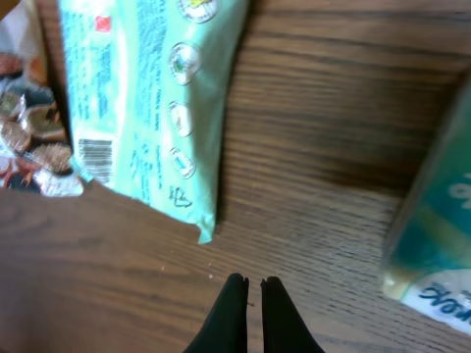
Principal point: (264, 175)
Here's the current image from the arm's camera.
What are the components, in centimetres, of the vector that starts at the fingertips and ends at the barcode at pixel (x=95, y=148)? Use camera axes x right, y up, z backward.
[-7.3, 4.6, -4.3]
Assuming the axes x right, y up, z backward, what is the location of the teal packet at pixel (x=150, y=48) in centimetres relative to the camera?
[-3.8, 4.2, -10.5]
